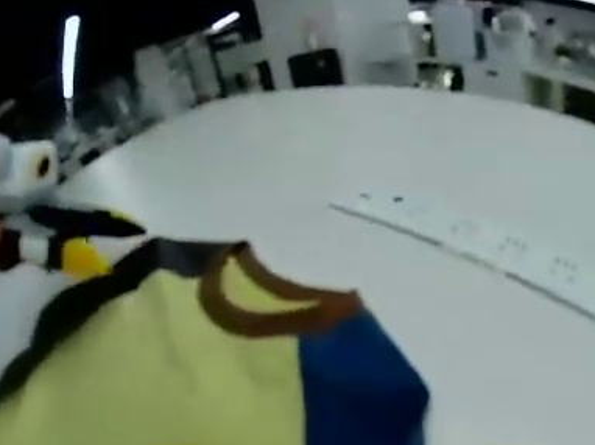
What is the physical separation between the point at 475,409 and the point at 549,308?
9.0 centimetres

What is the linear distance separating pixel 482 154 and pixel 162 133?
3.809 feet

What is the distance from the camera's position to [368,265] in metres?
0.23

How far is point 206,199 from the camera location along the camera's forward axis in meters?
0.42

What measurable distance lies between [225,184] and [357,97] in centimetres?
52.8

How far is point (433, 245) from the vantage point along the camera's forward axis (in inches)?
9.23

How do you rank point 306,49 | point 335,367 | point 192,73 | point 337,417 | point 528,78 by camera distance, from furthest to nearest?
1. point 192,73
2. point 306,49
3. point 528,78
4. point 335,367
5. point 337,417

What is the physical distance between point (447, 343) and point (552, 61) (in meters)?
4.41

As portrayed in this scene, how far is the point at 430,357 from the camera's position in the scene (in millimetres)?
153

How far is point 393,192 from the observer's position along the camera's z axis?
1.037 feet

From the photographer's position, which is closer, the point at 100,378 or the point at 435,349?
the point at 435,349

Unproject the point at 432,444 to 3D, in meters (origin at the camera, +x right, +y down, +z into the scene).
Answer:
(0.059, 0.097, 0.111)

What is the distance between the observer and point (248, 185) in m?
0.42

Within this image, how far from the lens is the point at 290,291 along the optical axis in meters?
0.22

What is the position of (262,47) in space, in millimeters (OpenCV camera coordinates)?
(-390, -1790, 2958)

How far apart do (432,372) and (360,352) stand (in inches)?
1.57

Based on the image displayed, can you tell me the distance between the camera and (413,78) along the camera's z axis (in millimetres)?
2747

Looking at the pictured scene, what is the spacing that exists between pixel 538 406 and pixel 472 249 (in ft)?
0.42

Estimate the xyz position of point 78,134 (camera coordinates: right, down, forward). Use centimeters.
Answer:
(-372.4, -173.9, 458.4)

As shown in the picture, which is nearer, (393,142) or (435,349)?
(435,349)

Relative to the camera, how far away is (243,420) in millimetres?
140

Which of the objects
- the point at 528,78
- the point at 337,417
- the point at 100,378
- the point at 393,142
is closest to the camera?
the point at 337,417

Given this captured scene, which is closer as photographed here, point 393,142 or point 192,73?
point 393,142
